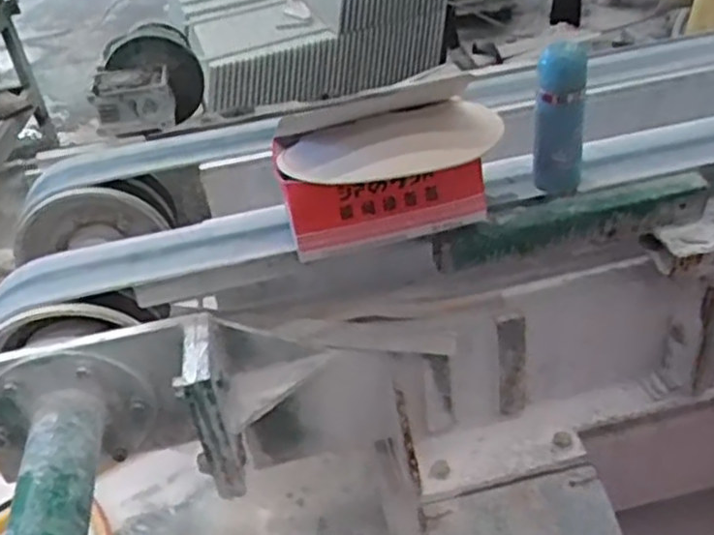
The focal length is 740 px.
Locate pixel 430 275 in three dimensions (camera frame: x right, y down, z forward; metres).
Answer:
(0.112, 0.012, 1.134)

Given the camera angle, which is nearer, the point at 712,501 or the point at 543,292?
the point at 543,292

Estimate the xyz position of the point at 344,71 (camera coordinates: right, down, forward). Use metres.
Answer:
(-0.043, -0.671, 2.513)

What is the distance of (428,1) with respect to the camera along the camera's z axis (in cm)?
229.8

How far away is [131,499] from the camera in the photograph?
1.663 metres

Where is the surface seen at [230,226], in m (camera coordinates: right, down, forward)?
(-0.182, -0.059, 1.066)

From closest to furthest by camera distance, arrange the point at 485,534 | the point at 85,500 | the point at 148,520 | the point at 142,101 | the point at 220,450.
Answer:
the point at 85,500 → the point at 220,450 → the point at 485,534 → the point at 142,101 → the point at 148,520

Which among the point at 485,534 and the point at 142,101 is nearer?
the point at 485,534

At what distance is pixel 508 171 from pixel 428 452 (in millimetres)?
440

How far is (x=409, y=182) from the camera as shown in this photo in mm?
879

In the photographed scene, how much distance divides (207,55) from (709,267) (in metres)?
1.985

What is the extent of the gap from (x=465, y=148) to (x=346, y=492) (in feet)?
3.321

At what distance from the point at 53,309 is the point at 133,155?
1.297 ft

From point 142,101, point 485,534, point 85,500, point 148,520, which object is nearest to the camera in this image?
point 85,500

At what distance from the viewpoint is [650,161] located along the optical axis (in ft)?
3.592

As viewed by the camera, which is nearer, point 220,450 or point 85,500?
point 85,500

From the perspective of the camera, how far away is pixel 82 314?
3.200 feet

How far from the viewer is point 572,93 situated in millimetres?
957

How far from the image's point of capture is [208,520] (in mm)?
1609

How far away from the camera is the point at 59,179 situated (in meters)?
1.303

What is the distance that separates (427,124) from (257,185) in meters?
0.450

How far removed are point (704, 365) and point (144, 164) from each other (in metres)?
0.954

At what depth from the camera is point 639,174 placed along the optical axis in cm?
105.7
